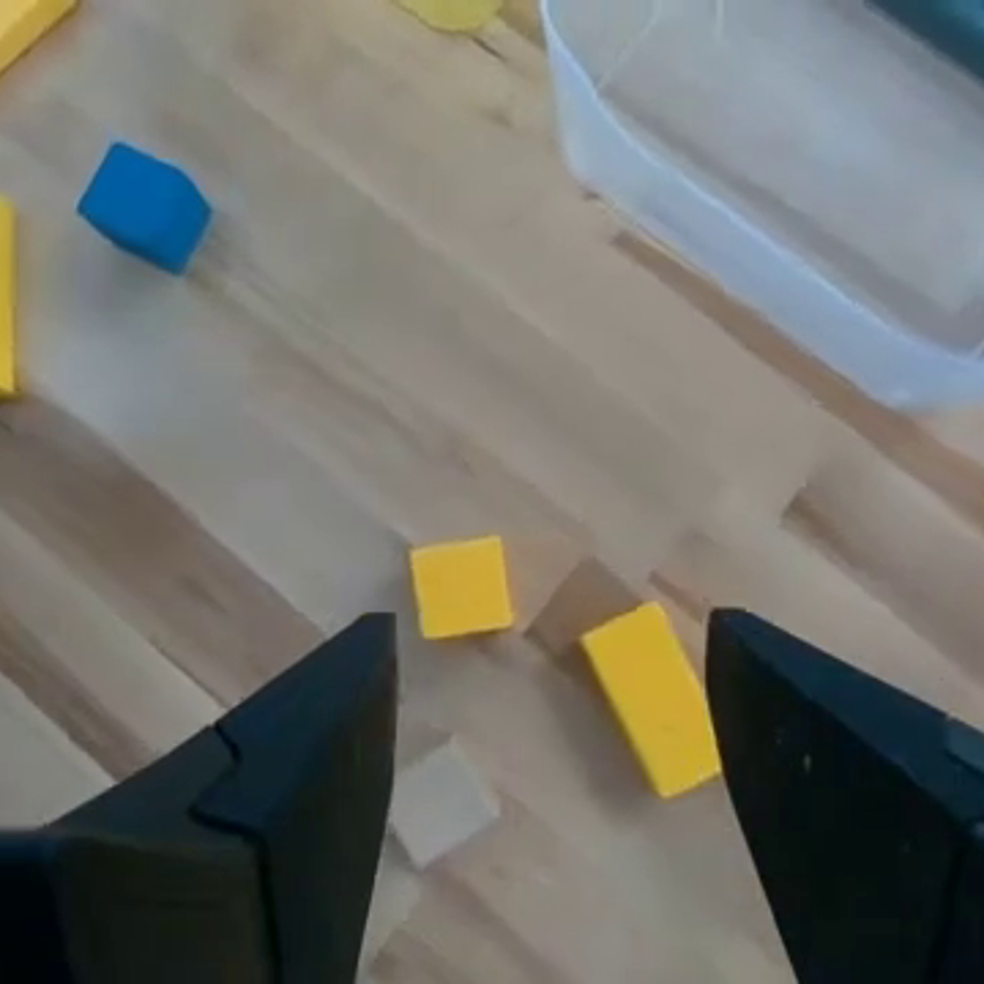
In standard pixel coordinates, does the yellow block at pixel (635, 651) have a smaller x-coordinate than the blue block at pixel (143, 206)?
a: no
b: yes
a: no
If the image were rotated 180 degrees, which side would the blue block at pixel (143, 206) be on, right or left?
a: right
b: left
a: right
